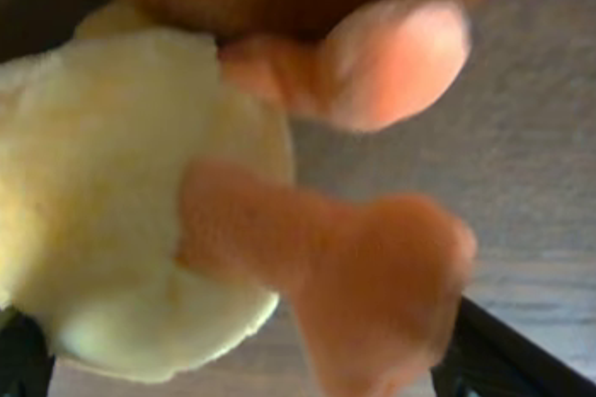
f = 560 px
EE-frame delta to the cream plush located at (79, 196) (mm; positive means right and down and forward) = -29, -17, 13
